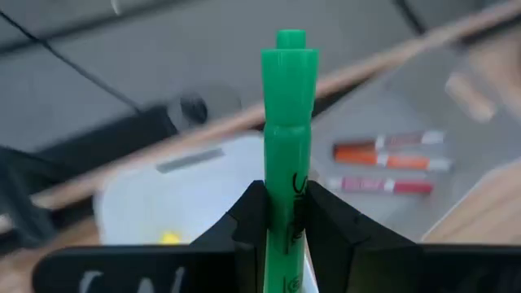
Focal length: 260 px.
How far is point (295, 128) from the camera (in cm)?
8.1
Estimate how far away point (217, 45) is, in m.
1.160
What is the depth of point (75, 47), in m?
1.095
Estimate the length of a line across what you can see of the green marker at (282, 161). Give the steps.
Actual span ≈ 1.4 cm
Edges: (264, 161), (308, 161)
Span in pixels = 308 - 264 = 44 px
